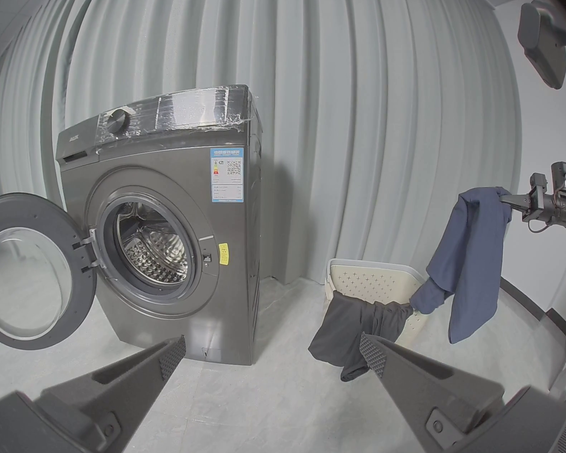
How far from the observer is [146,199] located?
14.52 inches

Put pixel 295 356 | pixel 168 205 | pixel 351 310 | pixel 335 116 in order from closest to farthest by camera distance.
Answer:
pixel 168 205
pixel 351 310
pixel 295 356
pixel 335 116

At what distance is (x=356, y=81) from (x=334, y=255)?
0.96 m

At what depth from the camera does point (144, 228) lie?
27.76 inches

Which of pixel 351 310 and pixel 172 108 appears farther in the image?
pixel 351 310

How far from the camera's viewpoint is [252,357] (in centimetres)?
57.0

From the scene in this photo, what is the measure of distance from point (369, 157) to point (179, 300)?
3.402ft

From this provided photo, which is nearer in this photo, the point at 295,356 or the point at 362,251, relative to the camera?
the point at 295,356

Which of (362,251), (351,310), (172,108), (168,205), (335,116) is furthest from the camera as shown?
(362,251)

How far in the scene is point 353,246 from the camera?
3.476ft

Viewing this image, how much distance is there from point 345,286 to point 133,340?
2.964ft

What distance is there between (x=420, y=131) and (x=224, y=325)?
4.491 ft

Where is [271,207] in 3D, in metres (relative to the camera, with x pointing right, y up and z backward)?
(-0.064, 0.104, -1.012)

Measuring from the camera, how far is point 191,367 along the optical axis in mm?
525

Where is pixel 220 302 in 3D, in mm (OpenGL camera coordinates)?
(-166, -201, -457)

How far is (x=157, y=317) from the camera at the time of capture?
475 mm

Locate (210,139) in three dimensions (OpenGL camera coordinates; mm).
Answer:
(-139, 173, -336)

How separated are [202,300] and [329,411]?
0.54 meters

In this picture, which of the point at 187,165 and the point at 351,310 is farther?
the point at 351,310

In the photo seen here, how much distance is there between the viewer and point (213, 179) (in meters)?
0.36

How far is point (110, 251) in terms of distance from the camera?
425mm

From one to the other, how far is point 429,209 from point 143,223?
1.66m

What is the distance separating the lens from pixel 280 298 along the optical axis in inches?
38.70
